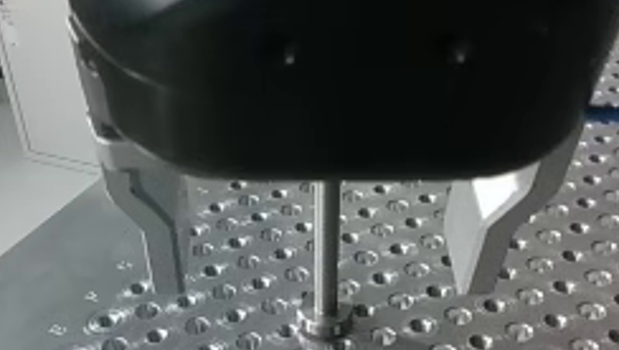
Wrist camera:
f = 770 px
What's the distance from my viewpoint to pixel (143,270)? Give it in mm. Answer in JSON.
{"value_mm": 287}
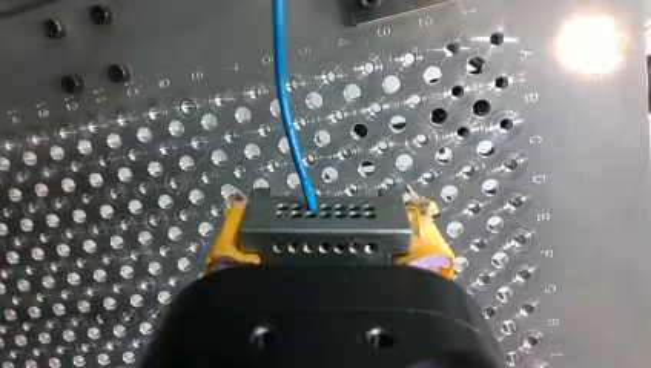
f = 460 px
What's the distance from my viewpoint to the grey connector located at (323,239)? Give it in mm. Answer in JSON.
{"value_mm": 111}
